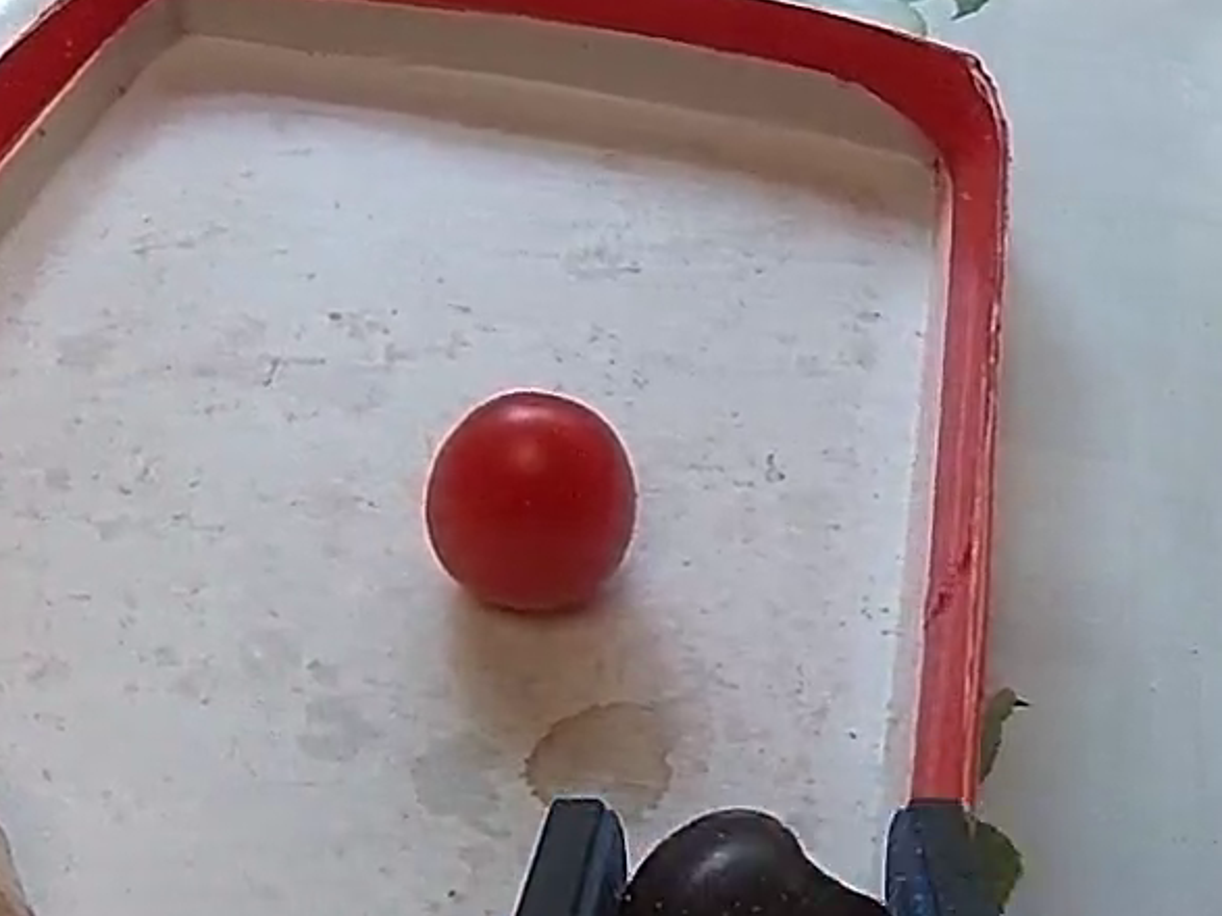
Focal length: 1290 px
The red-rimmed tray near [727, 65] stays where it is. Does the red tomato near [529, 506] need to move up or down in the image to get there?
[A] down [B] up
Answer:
B
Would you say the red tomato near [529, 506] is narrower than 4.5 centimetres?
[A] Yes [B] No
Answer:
A
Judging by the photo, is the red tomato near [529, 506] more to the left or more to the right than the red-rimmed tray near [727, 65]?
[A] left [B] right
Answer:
A
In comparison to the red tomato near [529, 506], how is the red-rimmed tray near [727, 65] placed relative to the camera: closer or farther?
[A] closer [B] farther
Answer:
B
